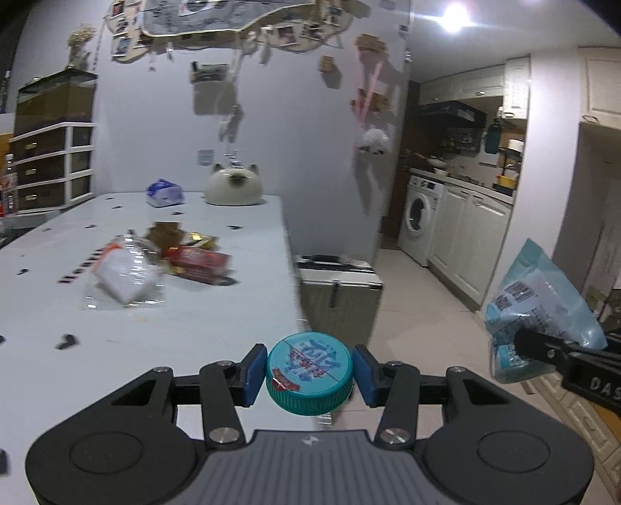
Given pixel (421, 149) and pixel (485, 92), the farther one from the lens is pixel (421, 149).
Pixel (401, 321) appears at a camera distance of 1.79 m.
The depth of pixel (526, 157) is 1.32 m.
Seen from the camera, pixel (503, 171) lies at a depth of 1.75 m.
